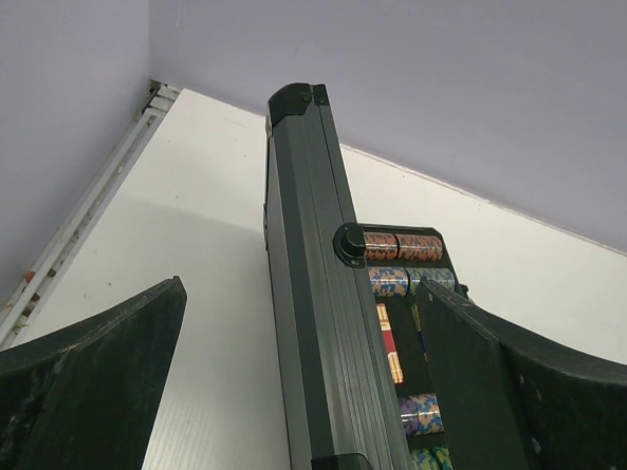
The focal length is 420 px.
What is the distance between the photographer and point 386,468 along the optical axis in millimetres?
194

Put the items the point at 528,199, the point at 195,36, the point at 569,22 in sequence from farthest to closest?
the point at 528,199, the point at 195,36, the point at 569,22

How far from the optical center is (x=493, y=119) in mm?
628

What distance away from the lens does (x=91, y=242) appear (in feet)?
1.566

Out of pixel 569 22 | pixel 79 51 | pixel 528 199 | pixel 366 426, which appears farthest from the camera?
pixel 528 199

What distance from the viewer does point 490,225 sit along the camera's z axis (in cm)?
71.1

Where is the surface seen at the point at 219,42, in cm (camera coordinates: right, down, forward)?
(-13.9, -28.4, 61.1)

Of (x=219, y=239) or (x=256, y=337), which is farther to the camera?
(x=219, y=239)

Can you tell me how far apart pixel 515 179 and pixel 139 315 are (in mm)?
721

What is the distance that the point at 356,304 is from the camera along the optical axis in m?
0.241

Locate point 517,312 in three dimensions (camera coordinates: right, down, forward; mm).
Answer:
(309, 117, 620)

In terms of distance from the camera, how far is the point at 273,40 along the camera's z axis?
596 mm

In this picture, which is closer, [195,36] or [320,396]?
[320,396]

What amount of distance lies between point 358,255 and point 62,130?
0.392 meters

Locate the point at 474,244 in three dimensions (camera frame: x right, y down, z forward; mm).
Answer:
(263, 16, 673)

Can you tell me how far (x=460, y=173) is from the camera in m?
0.717

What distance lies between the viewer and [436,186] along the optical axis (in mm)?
723

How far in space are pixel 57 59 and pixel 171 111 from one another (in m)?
0.224

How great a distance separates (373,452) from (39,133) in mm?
436

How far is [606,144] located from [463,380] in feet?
2.262

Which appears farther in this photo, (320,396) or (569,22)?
(569,22)

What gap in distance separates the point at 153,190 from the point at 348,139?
32.7 centimetres

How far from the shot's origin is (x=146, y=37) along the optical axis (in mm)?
608
